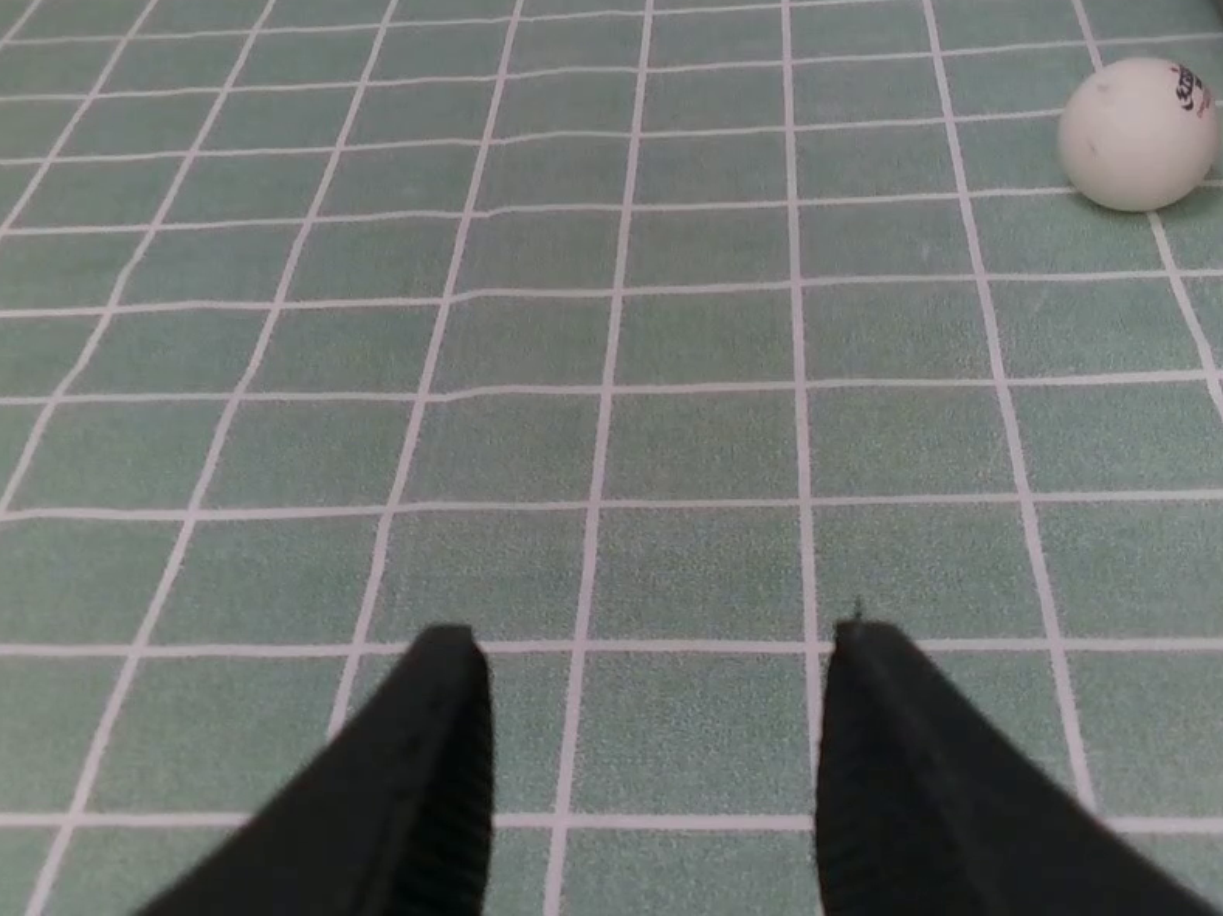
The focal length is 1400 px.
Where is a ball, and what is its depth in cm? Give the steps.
Location: (1138, 134)
Edges: (1138, 58), (1138, 213)
Size in pixels = 213 - 58 = 155 px
Actual size ~ 4.0 cm
Distance from the camera = focal length * actual size / size in pixels = 1400 * 4.0 / 155 = 36.1 cm
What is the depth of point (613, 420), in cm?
34.4
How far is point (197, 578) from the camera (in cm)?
31.8
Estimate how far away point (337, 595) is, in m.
0.31
